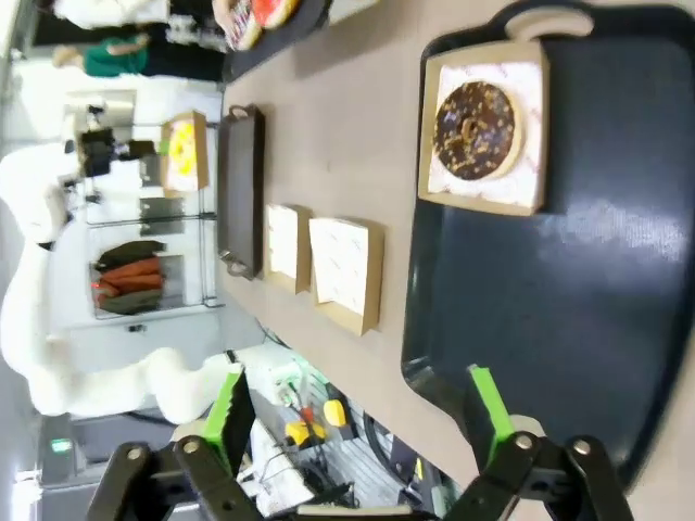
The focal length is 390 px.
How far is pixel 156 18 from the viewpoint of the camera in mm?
1726

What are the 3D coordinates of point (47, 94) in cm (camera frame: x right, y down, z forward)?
(-315.1, -182.8, 294.5)

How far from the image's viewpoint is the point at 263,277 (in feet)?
2.771

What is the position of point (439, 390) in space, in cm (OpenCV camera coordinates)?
(10.1, 13.4, 41.6)

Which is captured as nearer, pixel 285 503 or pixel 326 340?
pixel 326 340

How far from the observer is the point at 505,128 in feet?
0.959

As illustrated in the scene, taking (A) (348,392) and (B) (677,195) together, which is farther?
(A) (348,392)

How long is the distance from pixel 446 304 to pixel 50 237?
2.222 ft

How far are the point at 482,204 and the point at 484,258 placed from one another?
2.48 inches

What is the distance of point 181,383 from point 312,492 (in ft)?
1.617

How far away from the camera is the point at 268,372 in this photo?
3.324 feet

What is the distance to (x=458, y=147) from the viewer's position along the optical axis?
32.9 cm

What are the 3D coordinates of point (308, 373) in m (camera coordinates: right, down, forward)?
(-0.104, 0.274, 1.007)

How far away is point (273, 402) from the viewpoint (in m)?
1.054

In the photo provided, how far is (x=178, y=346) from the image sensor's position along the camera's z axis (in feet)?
13.830

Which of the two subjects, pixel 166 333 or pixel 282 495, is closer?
pixel 282 495

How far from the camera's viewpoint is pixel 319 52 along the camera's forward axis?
582 mm

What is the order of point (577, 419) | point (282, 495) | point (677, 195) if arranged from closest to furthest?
point (677, 195) → point (577, 419) → point (282, 495)

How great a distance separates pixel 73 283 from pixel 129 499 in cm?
444.0

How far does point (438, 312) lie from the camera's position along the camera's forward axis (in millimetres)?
421

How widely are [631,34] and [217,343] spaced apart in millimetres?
4747

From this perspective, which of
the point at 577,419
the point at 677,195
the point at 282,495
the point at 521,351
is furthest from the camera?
the point at 282,495

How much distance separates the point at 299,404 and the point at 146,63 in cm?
251.3
